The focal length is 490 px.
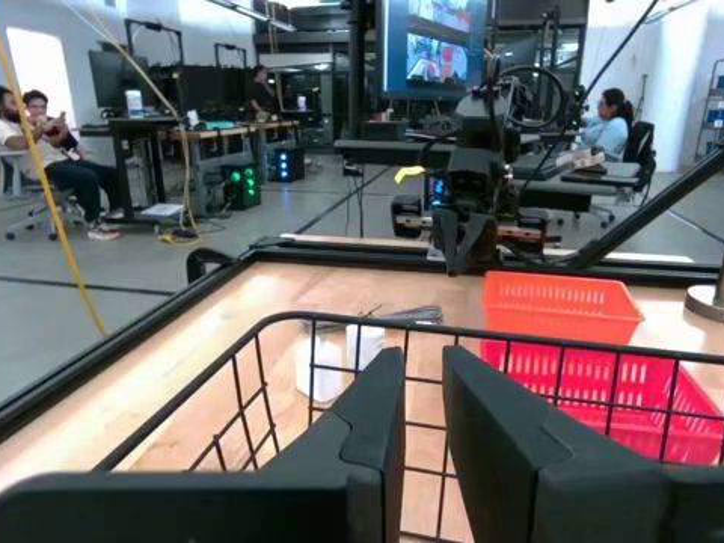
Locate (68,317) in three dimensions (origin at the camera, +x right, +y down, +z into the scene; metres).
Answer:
(-1.465, 0.230, 2.454)

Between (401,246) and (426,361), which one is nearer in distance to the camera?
(426,361)

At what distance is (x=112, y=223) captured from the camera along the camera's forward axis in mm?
3910

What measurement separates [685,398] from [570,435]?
35.6cm

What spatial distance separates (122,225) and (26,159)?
2.670 ft

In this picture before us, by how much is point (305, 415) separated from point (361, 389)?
0.330 metres

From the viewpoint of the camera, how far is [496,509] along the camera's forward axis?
0.234 feet

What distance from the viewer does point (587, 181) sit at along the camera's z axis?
3.988ft

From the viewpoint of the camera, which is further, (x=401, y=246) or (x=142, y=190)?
(x=142, y=190)

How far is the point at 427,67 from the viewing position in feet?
4.792

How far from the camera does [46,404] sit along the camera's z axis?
401 mm

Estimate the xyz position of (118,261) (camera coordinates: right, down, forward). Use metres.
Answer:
(-1.600, -0.064, 3.234)

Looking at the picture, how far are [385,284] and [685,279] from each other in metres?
0.430

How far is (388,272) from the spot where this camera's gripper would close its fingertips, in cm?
64.1

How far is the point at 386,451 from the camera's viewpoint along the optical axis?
63 millimetres

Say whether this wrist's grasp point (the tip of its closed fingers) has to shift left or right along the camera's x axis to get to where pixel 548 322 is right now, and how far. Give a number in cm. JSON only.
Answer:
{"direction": "right", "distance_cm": 17.1}

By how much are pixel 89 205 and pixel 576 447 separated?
428.4cm

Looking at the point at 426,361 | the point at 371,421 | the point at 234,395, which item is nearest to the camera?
the point at 371,421

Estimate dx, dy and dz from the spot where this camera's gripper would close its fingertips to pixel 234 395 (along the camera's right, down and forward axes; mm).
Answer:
(-122, 86, 310)

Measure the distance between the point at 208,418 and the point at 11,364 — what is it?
6.940ft

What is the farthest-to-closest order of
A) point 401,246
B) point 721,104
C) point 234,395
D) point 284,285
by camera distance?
point 721,104 > point 401,246 > point 284,285 > point 234,395

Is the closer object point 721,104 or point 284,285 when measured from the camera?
point 284,285

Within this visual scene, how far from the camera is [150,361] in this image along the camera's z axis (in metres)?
0.480

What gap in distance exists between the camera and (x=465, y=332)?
0.265m

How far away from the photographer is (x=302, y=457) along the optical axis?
0.060 metres

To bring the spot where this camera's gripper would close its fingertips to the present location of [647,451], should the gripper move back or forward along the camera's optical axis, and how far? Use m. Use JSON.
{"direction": "forward", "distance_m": 0.183}

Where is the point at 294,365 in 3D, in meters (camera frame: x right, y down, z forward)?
(-0.065, 0.092, 0.476)
